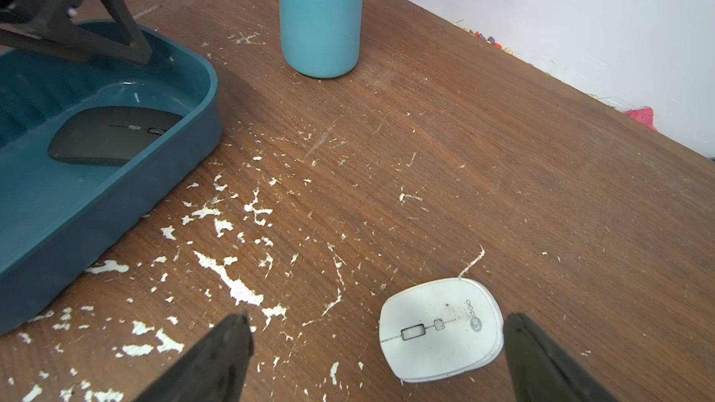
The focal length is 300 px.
If this photo were rotated 90 degrees counterclockwise, would the black mouse at <103, 137> end up nearer the bottom or top? Return JSON.
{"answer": "bottom"}
A curtain drawn sideways across the camera's view hides the black mouse at <103, 137> sooner than the white mouse at <439, 319>. Was it drawn from the right or left? Return JSON.
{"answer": "left"}
